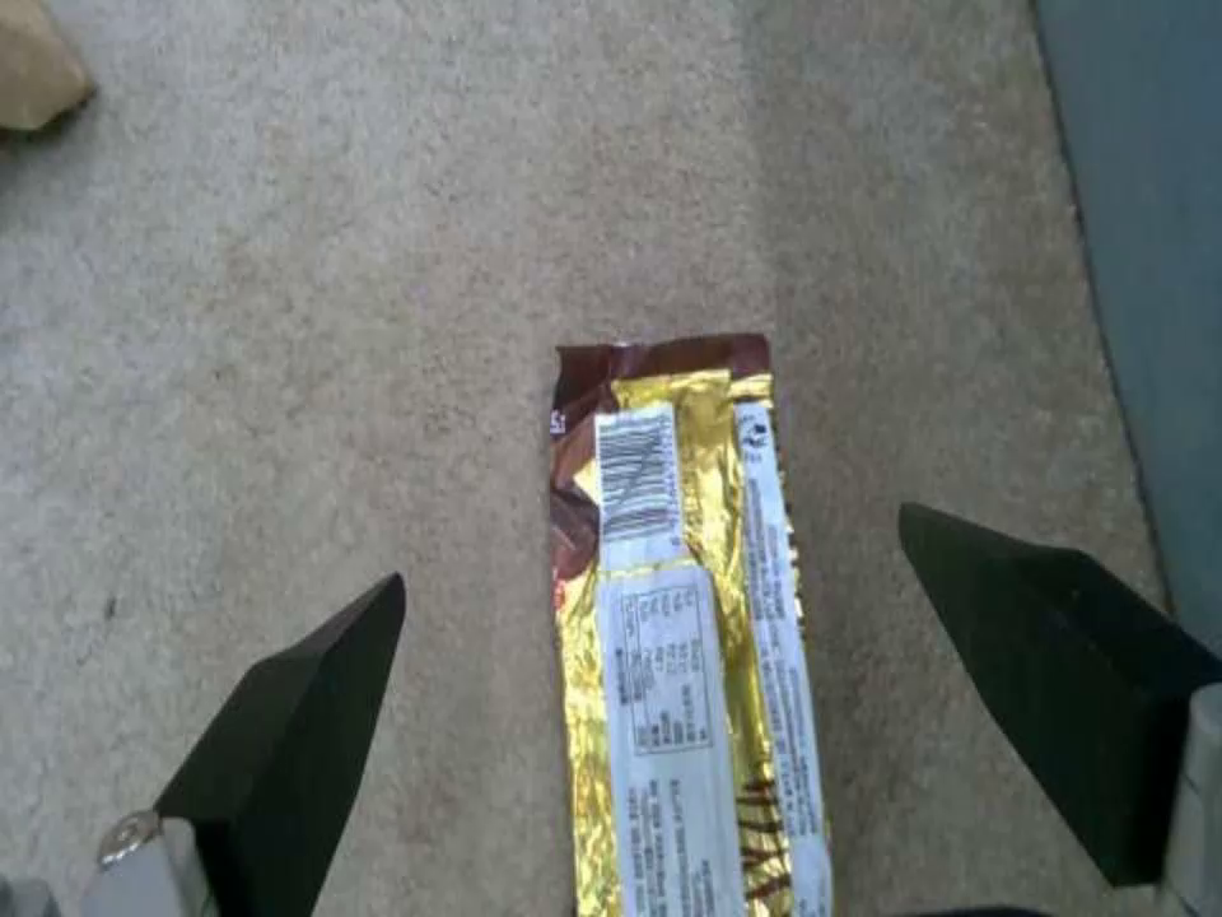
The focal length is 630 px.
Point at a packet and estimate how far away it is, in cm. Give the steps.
Pixel: (689, 715)
Endpoints: (559, 641), (800, 624)
Apparent size = √((800 - 559)² + (641 - 624)²) = 242 px
Actual size ≈ 6.7 cm
Depth = focal length × actual size / apparent size = 630 × 6.7 / 242 = 17.4 cm
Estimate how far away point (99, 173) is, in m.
0.202
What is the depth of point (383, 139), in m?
0.212
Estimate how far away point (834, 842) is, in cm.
16.7
